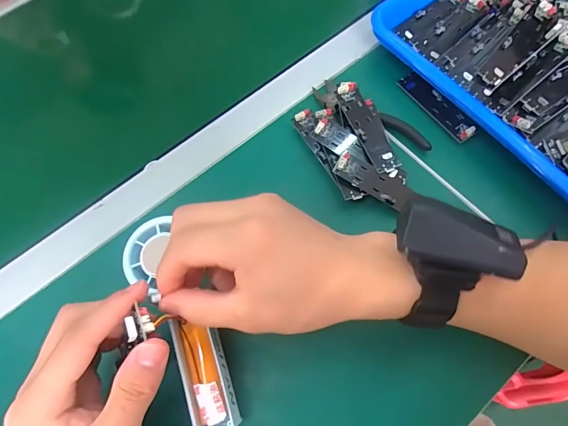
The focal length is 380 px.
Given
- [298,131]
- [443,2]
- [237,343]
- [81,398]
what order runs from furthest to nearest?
[443,2], [298,131], [237,343], [81,398]

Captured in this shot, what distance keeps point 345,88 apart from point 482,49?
131 mm

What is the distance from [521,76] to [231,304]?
308 millimetres

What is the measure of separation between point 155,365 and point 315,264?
106 mm

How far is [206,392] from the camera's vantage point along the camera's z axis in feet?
0.85

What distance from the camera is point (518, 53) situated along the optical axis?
0.32 metres

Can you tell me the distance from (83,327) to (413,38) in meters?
0.38

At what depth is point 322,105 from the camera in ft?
1.21

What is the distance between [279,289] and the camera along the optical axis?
8.23 inches

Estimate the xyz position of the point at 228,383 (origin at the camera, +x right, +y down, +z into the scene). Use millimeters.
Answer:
(-39, 119, 271)

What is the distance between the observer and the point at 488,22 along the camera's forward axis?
352 millimetres

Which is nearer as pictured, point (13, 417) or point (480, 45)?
point (13, 417)

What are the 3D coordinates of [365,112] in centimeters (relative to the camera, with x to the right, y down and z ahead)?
(7.5, -9.1, 34.0)

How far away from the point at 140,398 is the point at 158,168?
217 mm

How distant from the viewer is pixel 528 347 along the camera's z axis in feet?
0.75

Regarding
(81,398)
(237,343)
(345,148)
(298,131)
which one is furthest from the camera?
(298,131)

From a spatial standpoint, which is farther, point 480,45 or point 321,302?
point 480,45

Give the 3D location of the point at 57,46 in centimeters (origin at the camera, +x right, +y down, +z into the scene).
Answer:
(-33.8, -25.1, 60.3)

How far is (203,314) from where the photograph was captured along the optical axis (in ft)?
0.74

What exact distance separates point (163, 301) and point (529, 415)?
1066 mm

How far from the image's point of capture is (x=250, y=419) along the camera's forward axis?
28.3 centimetres

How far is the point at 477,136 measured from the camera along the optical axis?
334 millimetres

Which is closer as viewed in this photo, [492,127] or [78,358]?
[78,358]
